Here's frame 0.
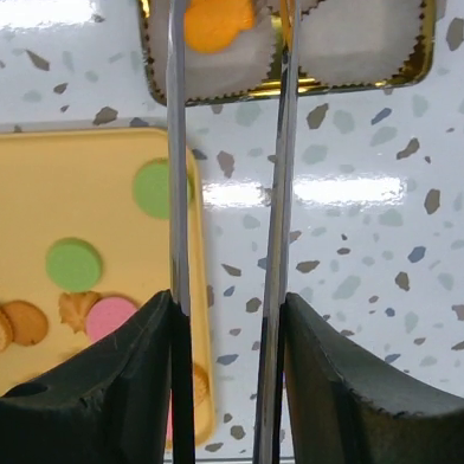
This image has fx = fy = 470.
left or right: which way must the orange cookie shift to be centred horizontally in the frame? Right.
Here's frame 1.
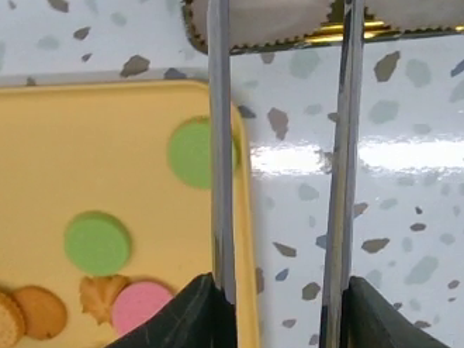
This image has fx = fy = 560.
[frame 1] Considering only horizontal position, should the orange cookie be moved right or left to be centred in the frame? Right.
